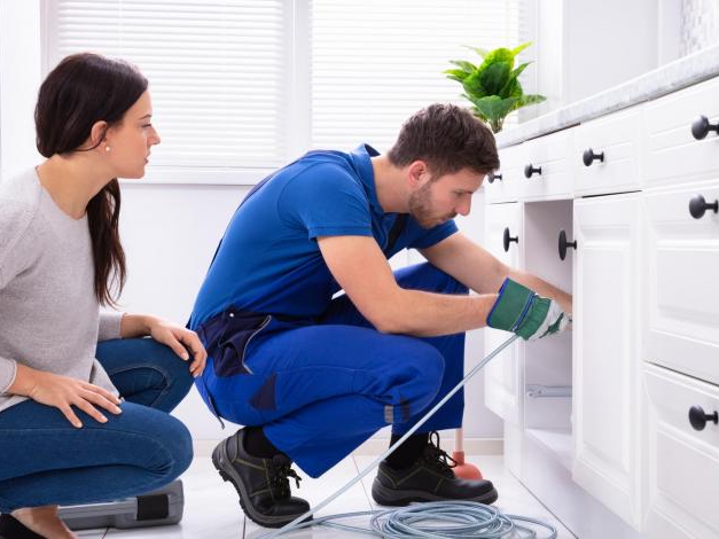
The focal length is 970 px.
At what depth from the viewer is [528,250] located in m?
2.33

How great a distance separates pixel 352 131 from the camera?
3.18 m

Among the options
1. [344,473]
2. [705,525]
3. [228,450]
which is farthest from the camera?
[344,473]

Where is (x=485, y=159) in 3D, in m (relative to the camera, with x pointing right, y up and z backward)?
(0.27, 0.24, -2.09)

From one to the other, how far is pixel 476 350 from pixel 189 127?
3.80 ft

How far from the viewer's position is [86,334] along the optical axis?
1769 mm

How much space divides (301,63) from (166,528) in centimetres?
157

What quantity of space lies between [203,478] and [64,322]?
119 centimetres

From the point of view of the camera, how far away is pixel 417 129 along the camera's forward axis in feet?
6.90

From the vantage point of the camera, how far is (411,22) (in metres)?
3.16

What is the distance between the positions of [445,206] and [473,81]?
0.82m

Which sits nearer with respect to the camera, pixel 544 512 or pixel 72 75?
pixel 72 75

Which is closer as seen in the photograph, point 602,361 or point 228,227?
point 602,361

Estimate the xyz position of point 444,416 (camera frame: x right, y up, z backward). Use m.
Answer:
(0.21, -0.36, -2.35)

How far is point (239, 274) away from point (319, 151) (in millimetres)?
328

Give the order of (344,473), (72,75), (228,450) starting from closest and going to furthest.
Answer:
(72,75)
(228,450)
(344,473)

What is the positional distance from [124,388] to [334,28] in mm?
1629

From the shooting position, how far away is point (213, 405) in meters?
2.21

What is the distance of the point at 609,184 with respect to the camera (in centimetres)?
175

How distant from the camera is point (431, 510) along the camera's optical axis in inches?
86.7

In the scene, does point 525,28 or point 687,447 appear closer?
point 687,447

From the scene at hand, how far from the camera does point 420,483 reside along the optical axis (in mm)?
2374

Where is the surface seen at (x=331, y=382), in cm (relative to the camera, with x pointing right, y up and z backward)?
(-6, -24, -203)
